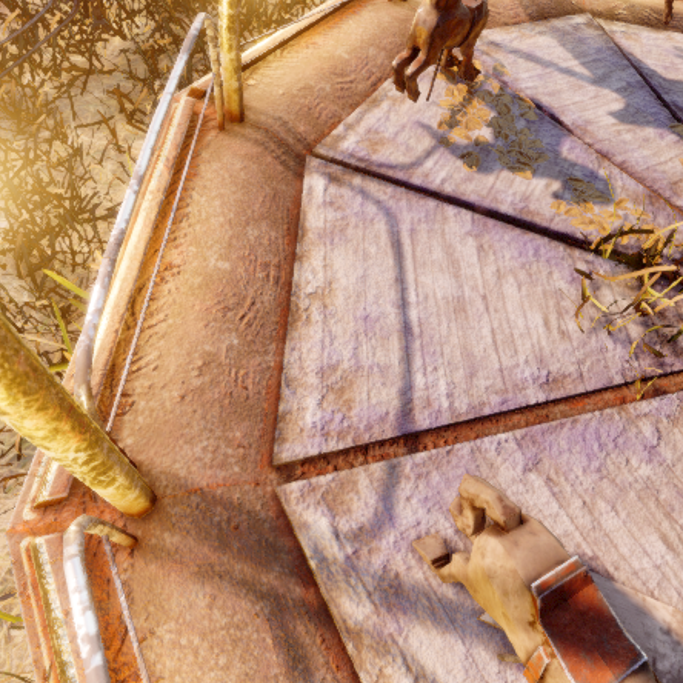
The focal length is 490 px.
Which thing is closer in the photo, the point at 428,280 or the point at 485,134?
the point at 428,280

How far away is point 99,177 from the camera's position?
4555 millimetres

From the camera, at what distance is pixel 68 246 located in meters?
3.96

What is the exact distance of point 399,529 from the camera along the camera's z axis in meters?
1.79

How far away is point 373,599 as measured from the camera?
1.68 metres

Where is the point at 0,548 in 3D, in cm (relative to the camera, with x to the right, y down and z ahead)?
(-195, 117, 322)

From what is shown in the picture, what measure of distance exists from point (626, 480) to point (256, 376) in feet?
5.16

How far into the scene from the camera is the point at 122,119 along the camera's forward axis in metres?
4.91

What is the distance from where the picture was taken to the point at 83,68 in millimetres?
4898

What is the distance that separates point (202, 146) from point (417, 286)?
4.22ft

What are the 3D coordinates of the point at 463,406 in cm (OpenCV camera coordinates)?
(52, 27, 205)

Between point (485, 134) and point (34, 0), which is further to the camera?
point (34, 0)

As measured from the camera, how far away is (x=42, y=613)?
1.54 metres

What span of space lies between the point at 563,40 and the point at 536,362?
10.0ft

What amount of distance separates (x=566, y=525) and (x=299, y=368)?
1200 mm

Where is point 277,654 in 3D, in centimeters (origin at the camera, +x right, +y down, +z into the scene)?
(-17, 90, 156)

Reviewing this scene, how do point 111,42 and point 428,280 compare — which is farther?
point 111,42

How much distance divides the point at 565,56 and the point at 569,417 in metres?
3.07

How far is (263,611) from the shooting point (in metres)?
1.61

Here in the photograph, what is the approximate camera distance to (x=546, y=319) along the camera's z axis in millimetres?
2332

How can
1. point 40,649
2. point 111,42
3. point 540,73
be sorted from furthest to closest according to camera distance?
point 111,42 → point 540,73 → point 40,649

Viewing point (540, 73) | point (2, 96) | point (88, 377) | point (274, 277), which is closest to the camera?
point (88, 377)

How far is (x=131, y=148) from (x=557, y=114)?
3862mm
